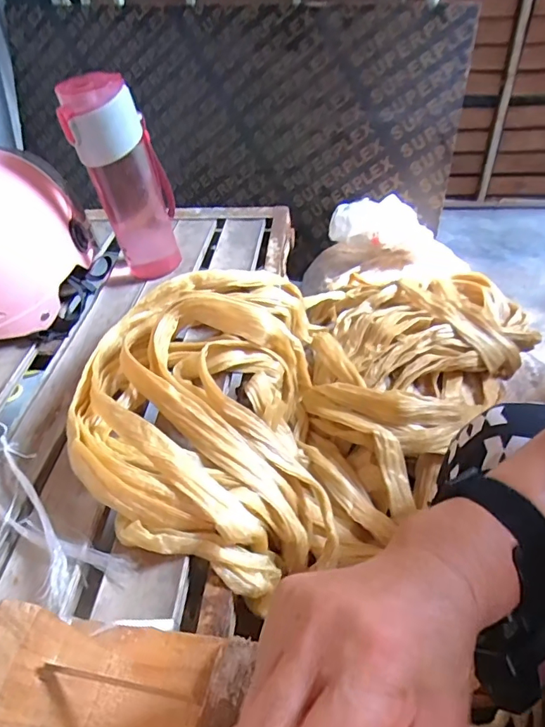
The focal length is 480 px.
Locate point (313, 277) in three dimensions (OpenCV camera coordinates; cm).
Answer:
(9.2, -19.2, 105.5)

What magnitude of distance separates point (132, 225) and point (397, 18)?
881 mm

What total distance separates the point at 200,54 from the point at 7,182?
0.877m

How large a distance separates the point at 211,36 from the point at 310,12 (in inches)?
9.88

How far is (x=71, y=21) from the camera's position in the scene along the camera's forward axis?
124.2 centimetres

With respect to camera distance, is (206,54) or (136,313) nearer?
(136,313)

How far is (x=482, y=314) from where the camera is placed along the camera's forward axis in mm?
633

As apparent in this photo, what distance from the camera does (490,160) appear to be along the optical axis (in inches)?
66.06

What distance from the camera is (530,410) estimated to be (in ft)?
1.181

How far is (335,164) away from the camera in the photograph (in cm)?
120.2

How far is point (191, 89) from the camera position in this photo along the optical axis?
1.187 meters

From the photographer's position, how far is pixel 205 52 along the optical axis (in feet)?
3.763

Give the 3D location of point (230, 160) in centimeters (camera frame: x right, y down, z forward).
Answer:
(-11.0, -53.3, 123.6)

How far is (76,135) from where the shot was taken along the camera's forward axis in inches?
19.11

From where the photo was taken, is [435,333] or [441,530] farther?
[435,333]

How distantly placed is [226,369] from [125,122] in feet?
0.917

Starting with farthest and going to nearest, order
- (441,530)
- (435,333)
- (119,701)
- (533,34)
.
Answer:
(533,34), (435,333), (119,701), (441,530)

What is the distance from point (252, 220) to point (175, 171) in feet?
2.320

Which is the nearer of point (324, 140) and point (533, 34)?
point (324, 140)

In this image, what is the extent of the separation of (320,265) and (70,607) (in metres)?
0.877

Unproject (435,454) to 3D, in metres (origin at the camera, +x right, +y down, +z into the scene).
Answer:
(0.177, 0.098, 0.514)

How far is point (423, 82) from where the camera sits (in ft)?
3.585

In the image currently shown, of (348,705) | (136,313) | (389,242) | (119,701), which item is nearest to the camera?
(348,705)
